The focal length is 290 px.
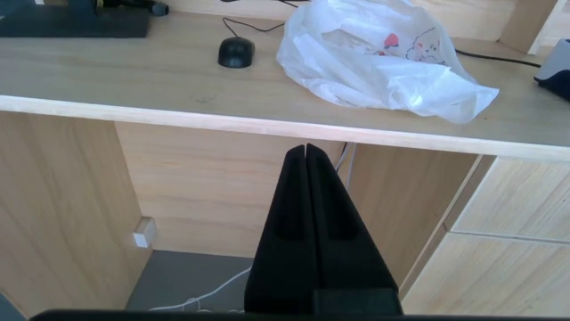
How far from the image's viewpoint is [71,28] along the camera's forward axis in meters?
0.495

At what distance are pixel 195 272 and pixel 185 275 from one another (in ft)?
0.123

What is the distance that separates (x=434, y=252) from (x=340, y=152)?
1.535ft

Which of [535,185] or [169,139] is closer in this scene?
[535,185]

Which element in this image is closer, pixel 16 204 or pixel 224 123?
pixel 224 123

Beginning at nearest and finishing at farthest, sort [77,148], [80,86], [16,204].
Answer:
[80,86]
[16,204]
[77,148]

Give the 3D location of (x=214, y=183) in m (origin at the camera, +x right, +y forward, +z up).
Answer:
(-0.210, 0.990, -0.043)

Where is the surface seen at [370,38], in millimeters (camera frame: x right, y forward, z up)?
(164, 509, 229)

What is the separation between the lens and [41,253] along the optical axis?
0.654m

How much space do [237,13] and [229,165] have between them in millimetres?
442

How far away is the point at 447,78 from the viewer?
10.15 inches

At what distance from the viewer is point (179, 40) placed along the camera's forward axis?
1.663 ft

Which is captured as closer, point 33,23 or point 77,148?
point 33,23

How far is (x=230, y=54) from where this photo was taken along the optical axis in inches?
16.70

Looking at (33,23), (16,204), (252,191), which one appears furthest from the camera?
(252,191)

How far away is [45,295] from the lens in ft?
2.236

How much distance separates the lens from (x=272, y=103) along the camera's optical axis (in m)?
0.342

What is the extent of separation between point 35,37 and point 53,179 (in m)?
0.321

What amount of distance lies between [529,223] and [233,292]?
955 mm

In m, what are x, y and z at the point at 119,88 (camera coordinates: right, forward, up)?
(-0.187, 0.353, 0.098)

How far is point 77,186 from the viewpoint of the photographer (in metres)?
0.738

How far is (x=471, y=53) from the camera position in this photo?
0.574 metres

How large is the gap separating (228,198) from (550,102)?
85.6cm
